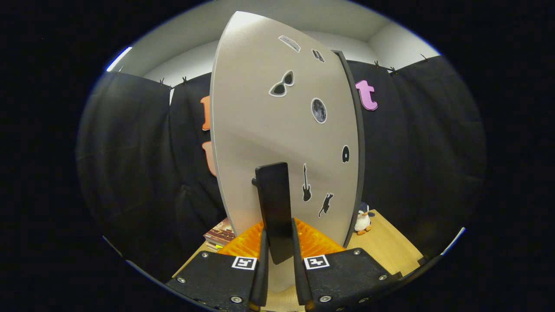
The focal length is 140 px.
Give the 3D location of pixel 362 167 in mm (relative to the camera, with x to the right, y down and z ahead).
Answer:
(176, 13, 273)

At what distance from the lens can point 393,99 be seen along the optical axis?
69.3cm

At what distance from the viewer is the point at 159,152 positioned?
0.681 m

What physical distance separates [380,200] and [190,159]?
4.409 ft

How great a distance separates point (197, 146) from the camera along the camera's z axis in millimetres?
775

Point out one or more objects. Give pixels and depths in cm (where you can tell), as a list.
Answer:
- flat black door handle [274,208]
- light wooden bench [390,247]
- pale grey sticker-covered cabinet door [260,129]
- small penguin toy [362,219]: 57.9 cm

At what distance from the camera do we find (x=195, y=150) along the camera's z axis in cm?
77.9

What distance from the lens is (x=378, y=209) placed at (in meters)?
0.815

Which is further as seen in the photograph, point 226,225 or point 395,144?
point 395,144

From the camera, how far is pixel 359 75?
696 mm

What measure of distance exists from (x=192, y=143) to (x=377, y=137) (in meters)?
1.184

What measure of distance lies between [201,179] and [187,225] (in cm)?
42.5

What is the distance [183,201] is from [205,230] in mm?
303

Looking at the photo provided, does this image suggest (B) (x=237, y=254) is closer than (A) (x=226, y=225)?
Yes

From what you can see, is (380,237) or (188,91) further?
(188,91)

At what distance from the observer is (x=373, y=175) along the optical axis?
0.792 m

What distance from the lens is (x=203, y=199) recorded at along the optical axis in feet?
2.739

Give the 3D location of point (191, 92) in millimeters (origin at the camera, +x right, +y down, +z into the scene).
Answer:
(-606, -532, 708)
